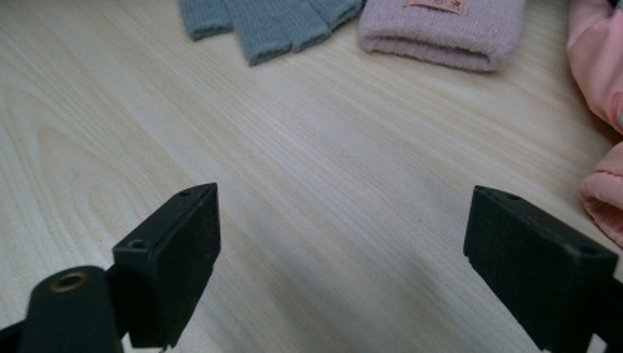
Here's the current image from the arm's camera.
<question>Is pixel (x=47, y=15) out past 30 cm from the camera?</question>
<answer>no</answer>
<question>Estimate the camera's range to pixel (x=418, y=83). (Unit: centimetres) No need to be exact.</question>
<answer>16</answer>
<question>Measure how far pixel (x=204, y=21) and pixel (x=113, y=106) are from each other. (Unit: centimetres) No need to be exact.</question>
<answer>7</answer>
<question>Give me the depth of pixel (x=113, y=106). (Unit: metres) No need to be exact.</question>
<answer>0.17</answer>
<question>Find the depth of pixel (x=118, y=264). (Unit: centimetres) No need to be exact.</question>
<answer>6</answer>
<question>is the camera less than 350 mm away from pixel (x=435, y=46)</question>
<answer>yes</answer>
